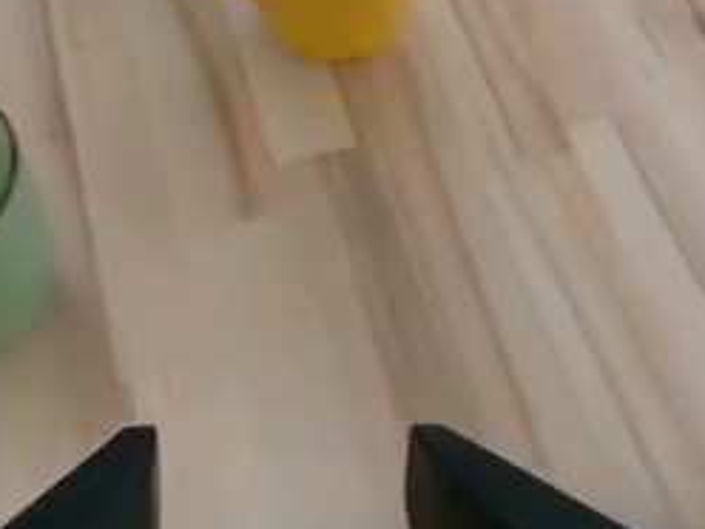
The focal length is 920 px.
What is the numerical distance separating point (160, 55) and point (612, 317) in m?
0.259

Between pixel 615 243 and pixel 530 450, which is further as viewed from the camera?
pixel 615 243

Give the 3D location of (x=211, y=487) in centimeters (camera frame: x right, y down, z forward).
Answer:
(-5.8, 9.2, 37.3)

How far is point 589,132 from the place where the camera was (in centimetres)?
47.0

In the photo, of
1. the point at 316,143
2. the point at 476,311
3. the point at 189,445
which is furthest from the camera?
the point at 316,143

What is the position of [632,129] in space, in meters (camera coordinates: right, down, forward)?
(0.131, -0.064, 0.472)

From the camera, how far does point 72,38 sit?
1.603 feet

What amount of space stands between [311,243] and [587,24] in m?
0.192

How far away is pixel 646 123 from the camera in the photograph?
0.474m

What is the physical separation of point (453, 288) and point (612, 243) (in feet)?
0.249

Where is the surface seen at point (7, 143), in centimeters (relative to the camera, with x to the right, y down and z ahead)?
(-12.8, -4.5, 32.9)

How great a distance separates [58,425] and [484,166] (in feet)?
0.764

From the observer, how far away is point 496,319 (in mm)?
418

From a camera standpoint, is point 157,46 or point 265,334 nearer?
point 265,334

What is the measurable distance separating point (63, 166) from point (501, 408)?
23.7 cm

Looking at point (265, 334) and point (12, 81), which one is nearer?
point (265, 334)

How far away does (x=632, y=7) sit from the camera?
0.511 metres

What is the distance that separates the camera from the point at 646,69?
490 mm

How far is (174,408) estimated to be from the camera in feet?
1.275

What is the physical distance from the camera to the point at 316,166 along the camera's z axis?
45.3 centimetres

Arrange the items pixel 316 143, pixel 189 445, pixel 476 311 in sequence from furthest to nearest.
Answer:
pixel 316 143 > pixel 476 311 > pixel 189 445

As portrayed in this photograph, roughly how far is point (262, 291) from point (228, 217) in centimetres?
4.3

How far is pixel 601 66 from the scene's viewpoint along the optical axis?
490 mm
